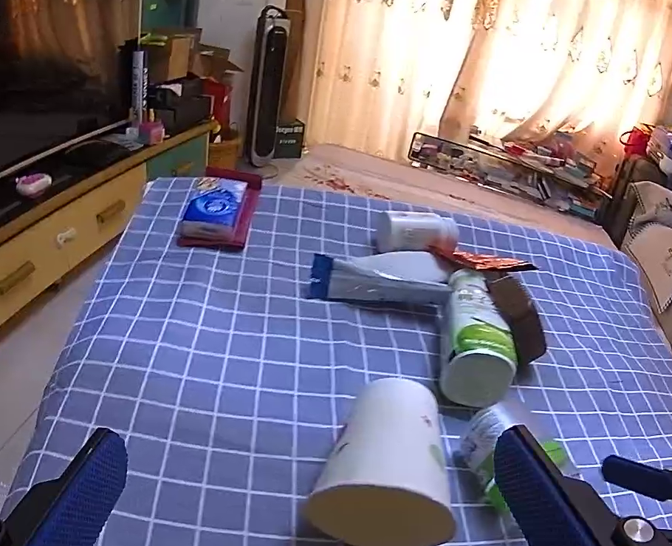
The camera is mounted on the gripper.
> Is there a white paper cup in this image?
yes
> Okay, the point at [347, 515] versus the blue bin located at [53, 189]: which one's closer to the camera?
I can't answer that: there isn't a blue bin in the photo.
> How much farther than the point at [345, 230] is the point at [669, 163] from the camera, in cm?
Roughly 141.7 centimetres.
> When you look at this picture and think about how far things are from the camera, which would you say is nearer, the point at [402, 145] or the blue tissue pack?
The blue tissue pack sits closer.
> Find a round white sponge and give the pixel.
This image doesn't seem to have a round white sponge in it.
> What distance is the point at [122, 26] from the camera at, in cm?
It's roughly 159.6 centimetres from the lens.
> Give a pixel on a blue checked tablecloth, and its distance along the optical axis in cm.
[235, 385], 30.6 centimetres
